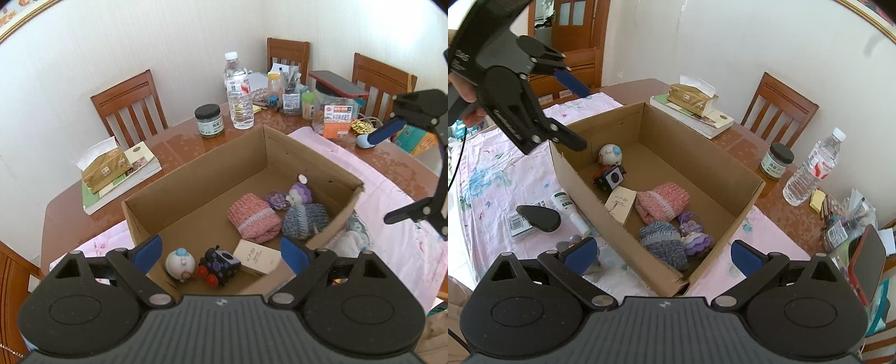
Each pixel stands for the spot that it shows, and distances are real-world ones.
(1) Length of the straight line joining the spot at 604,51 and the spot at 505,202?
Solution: Just about 2.243 m.
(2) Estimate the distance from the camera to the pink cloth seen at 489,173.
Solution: 0.325 m from the camera.
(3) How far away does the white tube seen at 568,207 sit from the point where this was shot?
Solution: Close to 0.309 m.
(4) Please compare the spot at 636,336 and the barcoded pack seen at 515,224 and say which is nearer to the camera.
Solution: The spot at 636,336 is closer.
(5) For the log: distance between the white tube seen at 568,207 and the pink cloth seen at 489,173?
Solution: I get 0.226 m.
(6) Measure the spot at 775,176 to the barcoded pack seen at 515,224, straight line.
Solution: Somewhere around 0.586 m.
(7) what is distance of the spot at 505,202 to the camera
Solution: I'd estimate 0.301 m.
